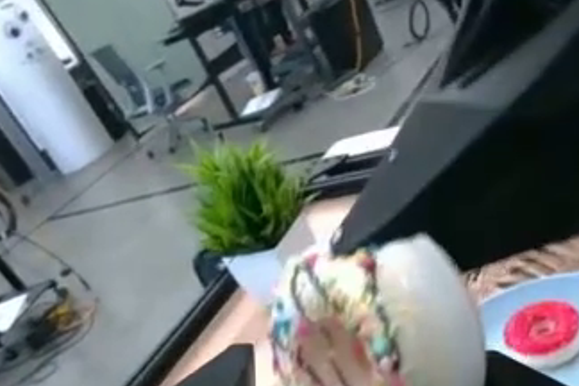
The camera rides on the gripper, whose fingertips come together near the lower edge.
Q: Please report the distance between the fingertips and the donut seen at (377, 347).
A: The donut seen at (377, 347) lies roughly 0.016 metres from the fingertips.
